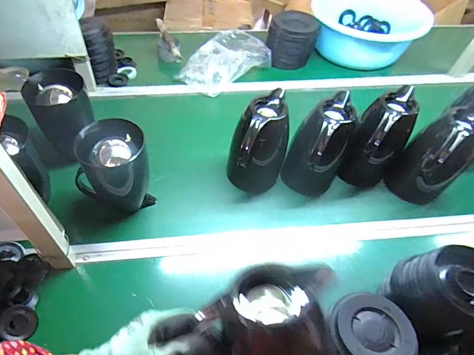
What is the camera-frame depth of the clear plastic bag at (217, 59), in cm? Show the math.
Edge pixels: (181, 81), (259, 39)
Actual size across the line of sight ≈ 28.6 cm
Apparent size = √((259 - 181)² + (81 - 39)²) = 89 px
Focal length ≈ 310 px
Distance = focal length × actual size / apparent size = 310 × 28.6 / 89 = 99.6 cm
